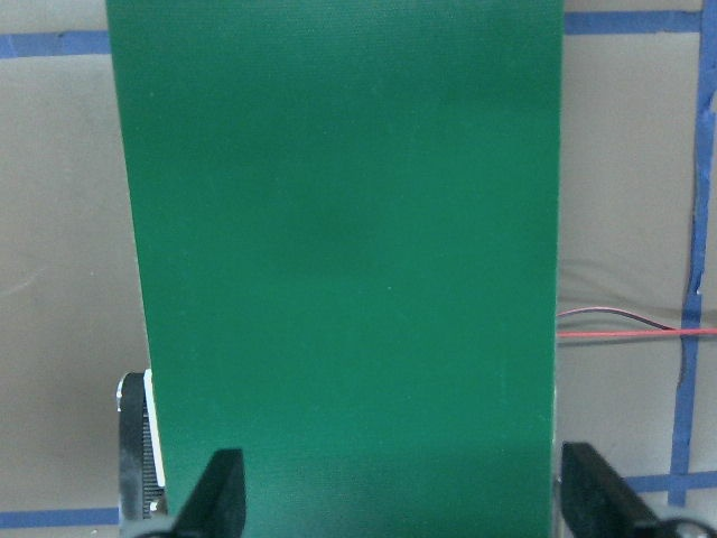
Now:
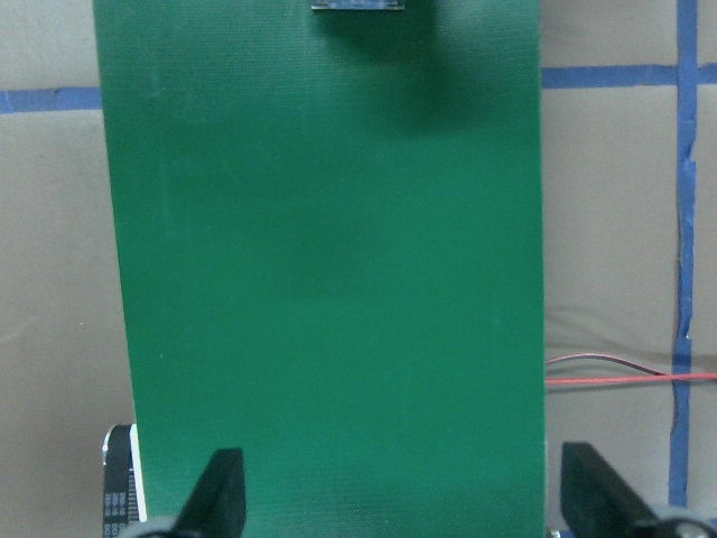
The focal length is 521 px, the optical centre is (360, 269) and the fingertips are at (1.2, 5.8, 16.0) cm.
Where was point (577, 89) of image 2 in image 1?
[596, 35]
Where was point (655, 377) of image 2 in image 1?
[664, 331]
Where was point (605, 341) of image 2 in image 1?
[614, 295]
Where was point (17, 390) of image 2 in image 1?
[28, 339]
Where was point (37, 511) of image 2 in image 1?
[53, 456]
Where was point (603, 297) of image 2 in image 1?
[614, 251]
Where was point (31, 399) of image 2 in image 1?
[43, 347]
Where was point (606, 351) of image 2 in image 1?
[615, 305]
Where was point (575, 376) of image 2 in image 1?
[583, 329]
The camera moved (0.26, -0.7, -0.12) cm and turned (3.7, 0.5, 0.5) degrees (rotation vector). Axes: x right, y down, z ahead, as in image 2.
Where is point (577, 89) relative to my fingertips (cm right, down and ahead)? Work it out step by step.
Same point in image 1: (596, 35)
Lens distortion: small
With the camera's turn undone = (596, 35) rotated by (-3.7, -0.5, -0.5) degrees = (583, 73)
Parallax in y = 73 - 89 = -16 px
Pixels from centre = 73 - 269 = -196 px
Depth = (focal length · move down - pixels from centre · move ahead) / parallax = (521 · (-0.7) - (-196) · (-0.12)) / (-16) = (-364.7 - 23.52) / (-16) = -388.22 / (-16) = 24.3 cm
Right of the camera = (x - centre x) · depth / focal length = (577 - 360) · 24.3 / 521 = 10.1 cm
Down from the camera = (y - centre y) · depth / focal length = (89 - 269) · 24.3 / 521 = -8.4 cm
From the fingertips = (right, down, depth) - fingertips = (10.1, -8.4, 24.3) - (1.2, 5.8, 16.0) = (8.9, -14.2, 8.3) cm
If I closed now, would that point be between the fingertips? no
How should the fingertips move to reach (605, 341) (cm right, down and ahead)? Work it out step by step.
Same point in image 1: (614, 295)
Lens distortion: small, but the shift is too small to rely on once the turn is undone
Depth ≈ 26.4 cm
Right of the camera = (x - centre x) · depth / focal length = (605 - 360) · 26.4 / 521 = 12.4 cm
Down from the camera = (y - centre y) · depth / focal length = (341 - 269) · 26.4 / 521 = 3.6 cm
From the fingertips = (right, down, depth) - fingertips = (12.4, 3.6, 26.4) - (1.2, 5.8, 16.0) = (11.2, -2.2, 10.4) cm
If I closed now, would that point be between the fingertips? no
